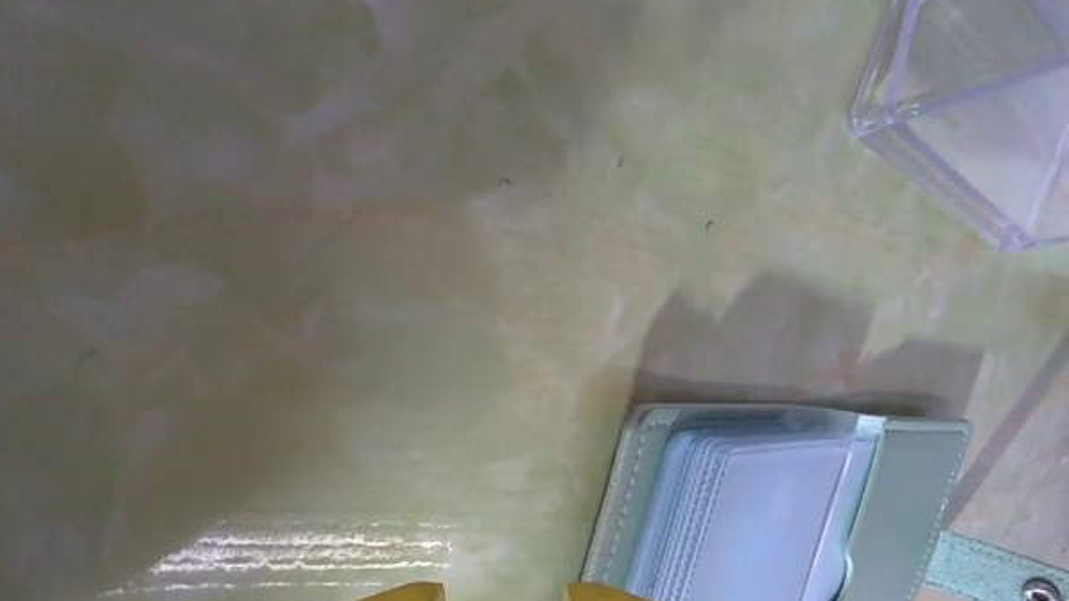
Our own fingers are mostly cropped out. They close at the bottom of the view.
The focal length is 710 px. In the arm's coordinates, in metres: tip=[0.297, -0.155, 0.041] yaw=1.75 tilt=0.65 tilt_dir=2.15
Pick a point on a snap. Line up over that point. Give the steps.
Snap: at (998, 573)
Spot straight below the gripper: (402, 488)
Offset right in the image ≈ 0.211 m
Offset up in the image ≈ -0.082 m
Image right, in the arm's axes = (cos(yaw), sin(yaw)) = (cos(1.75), sin(1.75)) = (-0.178, 0.984)
Image up, in the arm's axes = (-sin(yaw), cos(yaw)) = (-0.984, -0.178)
Move = offset right × image right + offset up × image up = 0.211 × (-0.178, 0.984) + (-0.082) × (-0.984, -0.178) = (0.043, 0.222) m
New position = tip + move = (0.297, -0.155) + (0.043, 0.222) = (0.340, 0.067) m
Distance to move = √(0.043² + 0.222²) = 0.226 m
Lined up before moving (within 0.02 m)? 0.226 ≥ 0.02, so no
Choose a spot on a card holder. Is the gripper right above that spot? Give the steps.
Card holder: at (782, 522)
Spot straight below the gripper: (402, 488)
Offset right in the image ≈ 0.091 m
Offset up in the image ≈ -0.029 m
Image right, in the arm's axes = (cos(yaw), sin(yaw)) = (cos(1.75), sin(1.75)) = (-0.178, 0.984)
Image up, in the arm's axes = (-sin(yaw), cos(yaw)) = (-0.984, -0.178)
Move = offset right × image right + offset up × image up = 0.091 × (-0.178, 0.984) + (-0.029) × (-0.984, -0.178) = (0.012, 0.095) m
New position = tip + move = (0.297, -0.155) + (0.012, 0.095) = (0.309, -0.060) m
Distance to move = √(0.012² + 0.095²) = 0.096 m
Lined up (within 0.02 m)? 0.096 ≥ 0.02, so no
